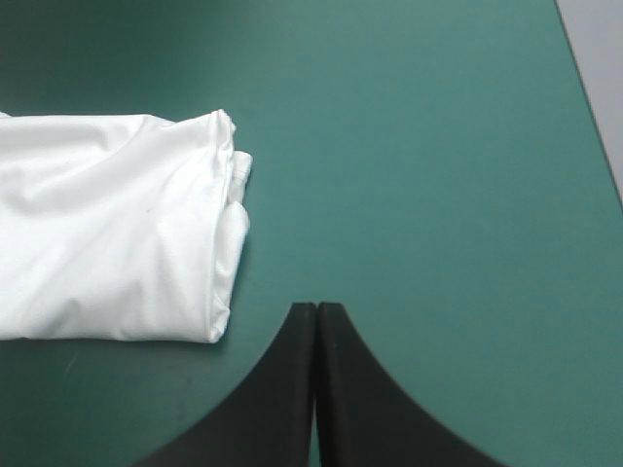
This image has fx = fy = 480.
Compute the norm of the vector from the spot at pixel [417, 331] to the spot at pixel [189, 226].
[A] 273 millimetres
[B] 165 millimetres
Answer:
B
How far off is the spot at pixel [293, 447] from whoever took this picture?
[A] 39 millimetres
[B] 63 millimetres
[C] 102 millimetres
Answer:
B
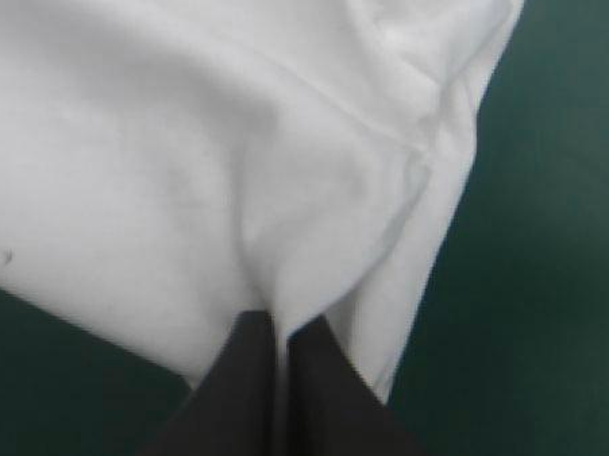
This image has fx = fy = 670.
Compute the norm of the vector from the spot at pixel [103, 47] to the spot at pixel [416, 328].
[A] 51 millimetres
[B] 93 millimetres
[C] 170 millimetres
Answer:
B
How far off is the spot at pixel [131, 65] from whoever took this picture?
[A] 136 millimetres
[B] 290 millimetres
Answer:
A
